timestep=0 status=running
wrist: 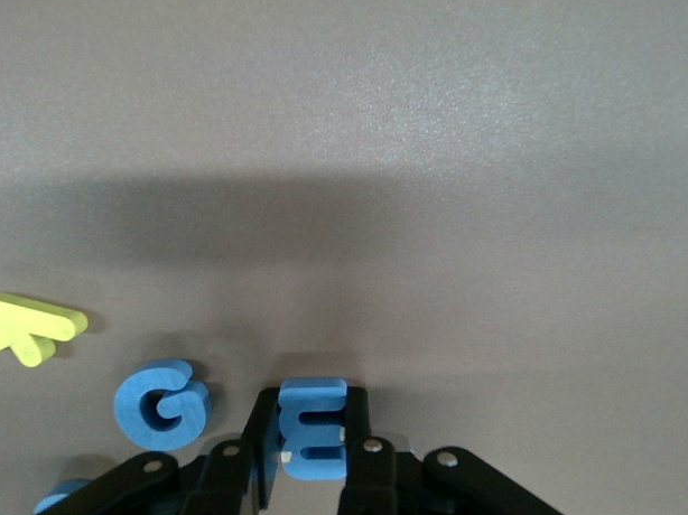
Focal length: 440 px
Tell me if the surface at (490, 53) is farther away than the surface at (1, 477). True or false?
false
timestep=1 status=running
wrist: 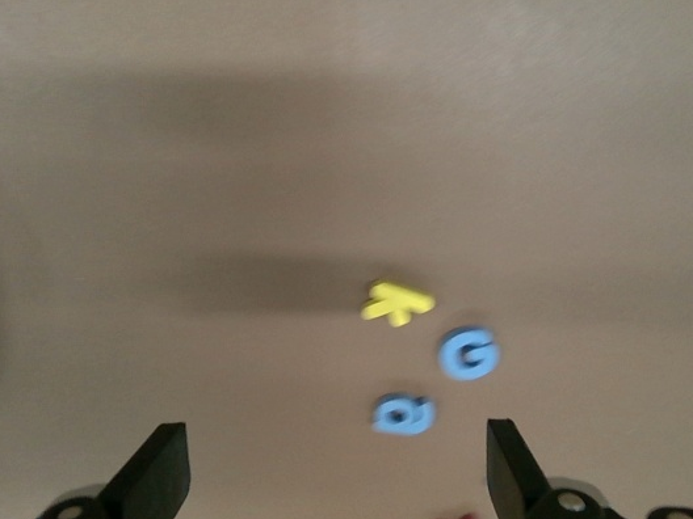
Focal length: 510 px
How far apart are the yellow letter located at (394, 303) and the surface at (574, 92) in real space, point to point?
0.142m
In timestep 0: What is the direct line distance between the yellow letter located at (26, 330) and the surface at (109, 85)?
0.085m
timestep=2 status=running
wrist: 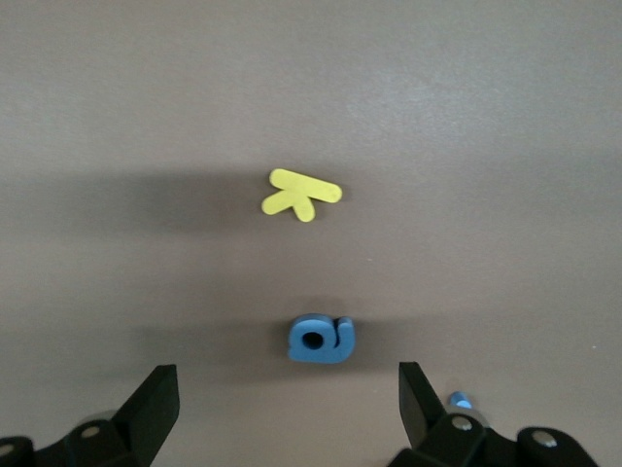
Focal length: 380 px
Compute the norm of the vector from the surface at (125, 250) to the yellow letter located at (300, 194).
0.093m
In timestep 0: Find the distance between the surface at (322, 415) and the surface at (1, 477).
0.123m
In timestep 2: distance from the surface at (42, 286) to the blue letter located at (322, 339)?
0.147m
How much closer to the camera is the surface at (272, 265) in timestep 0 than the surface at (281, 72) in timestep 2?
0.025m
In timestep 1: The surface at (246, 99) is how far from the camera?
0.253m
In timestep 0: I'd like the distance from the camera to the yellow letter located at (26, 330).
0.141m
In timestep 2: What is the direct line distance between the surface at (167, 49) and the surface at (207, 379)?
0.166m
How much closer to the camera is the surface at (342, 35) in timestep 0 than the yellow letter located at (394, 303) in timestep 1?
0.149m
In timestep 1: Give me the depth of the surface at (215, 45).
0.245m
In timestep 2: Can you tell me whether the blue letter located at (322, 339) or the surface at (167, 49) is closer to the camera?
the surface at (167, 49)
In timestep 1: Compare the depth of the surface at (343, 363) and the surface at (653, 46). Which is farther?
the surface at (343, 363)
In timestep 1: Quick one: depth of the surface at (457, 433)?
0.316m
